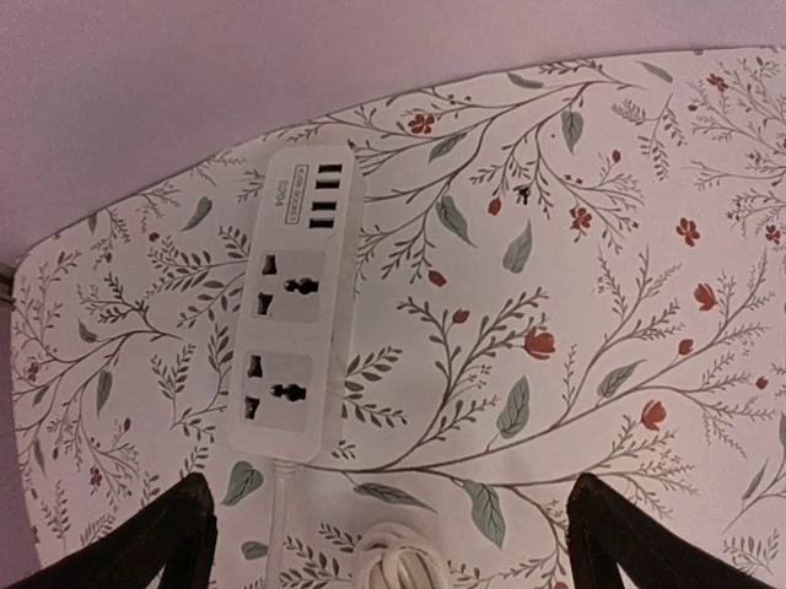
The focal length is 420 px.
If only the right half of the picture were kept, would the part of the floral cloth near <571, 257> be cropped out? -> no
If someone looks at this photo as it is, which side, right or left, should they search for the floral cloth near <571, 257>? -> right
